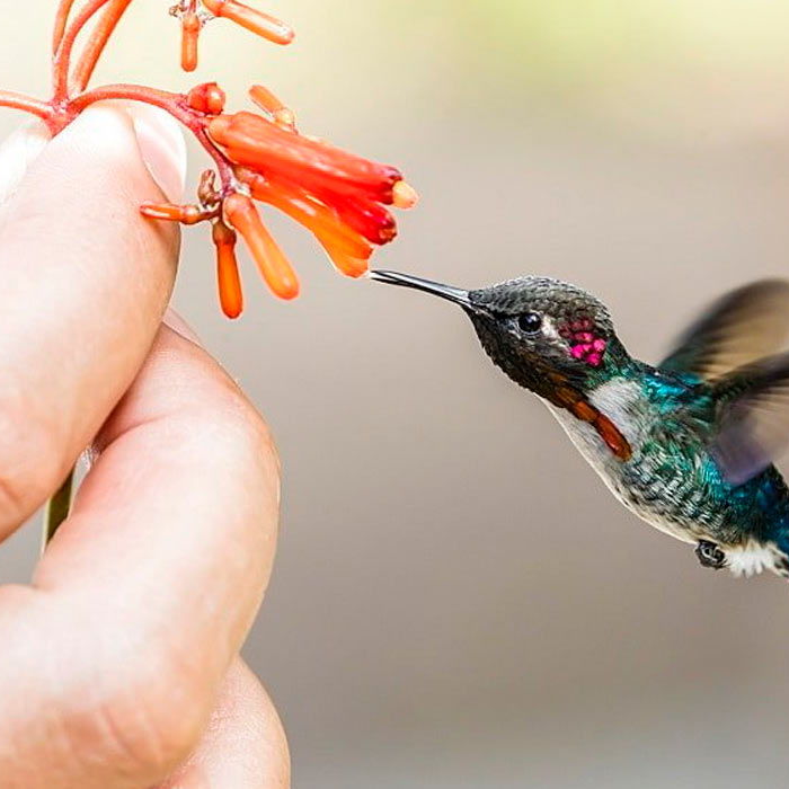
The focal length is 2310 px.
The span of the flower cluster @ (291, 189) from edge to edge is 21 mm.
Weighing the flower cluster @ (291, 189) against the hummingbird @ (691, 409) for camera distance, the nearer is the flower cluster.
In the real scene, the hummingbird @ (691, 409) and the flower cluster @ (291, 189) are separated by 63 mm, point to point.
